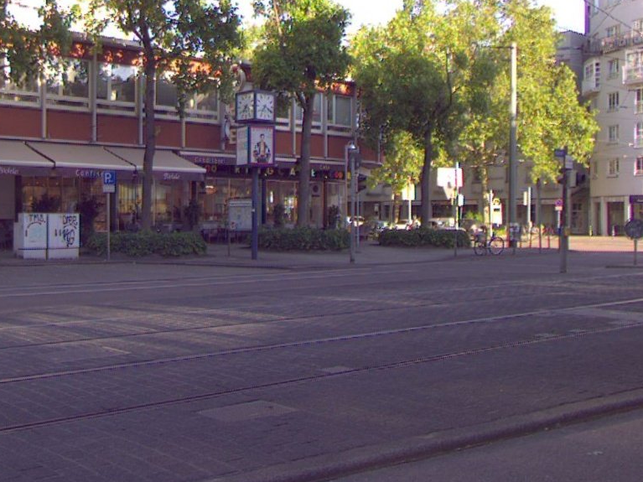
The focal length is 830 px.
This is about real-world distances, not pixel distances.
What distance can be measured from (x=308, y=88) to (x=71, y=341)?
26.8 metres

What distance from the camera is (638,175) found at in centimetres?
7534

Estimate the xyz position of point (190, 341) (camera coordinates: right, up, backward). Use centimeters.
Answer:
(-137, -101, -856)

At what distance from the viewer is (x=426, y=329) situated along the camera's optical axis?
998cm

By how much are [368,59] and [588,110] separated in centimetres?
4661

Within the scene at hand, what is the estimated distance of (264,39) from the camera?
32.6 meters

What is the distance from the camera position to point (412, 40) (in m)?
42.4

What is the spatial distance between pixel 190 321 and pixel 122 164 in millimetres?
20882

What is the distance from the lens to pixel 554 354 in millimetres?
8568

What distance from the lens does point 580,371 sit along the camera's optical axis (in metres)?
7.79

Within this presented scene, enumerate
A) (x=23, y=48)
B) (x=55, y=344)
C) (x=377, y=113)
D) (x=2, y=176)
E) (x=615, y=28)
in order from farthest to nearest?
(x=615, y=28) > (x=377, y=113) > (x=2, y=176) > (x=23, y=48) > (x=55, y=344)

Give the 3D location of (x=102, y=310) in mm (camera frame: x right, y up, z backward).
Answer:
(-2984, -925, -10980)

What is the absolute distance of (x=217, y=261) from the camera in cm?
2517

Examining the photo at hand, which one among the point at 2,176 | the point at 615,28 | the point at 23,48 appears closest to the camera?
the point at 23,48

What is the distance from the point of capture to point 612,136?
77.2 metres

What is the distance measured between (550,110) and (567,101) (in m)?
1.52

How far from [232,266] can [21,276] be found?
669cm

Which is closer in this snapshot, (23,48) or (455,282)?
(455,282)

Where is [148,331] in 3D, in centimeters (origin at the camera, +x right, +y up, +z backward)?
(-195, -99, -915)

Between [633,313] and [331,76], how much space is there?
30.9m

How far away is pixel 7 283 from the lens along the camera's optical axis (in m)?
16.9

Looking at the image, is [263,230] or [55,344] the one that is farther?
[263,230]

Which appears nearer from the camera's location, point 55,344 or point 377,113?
point 55,344
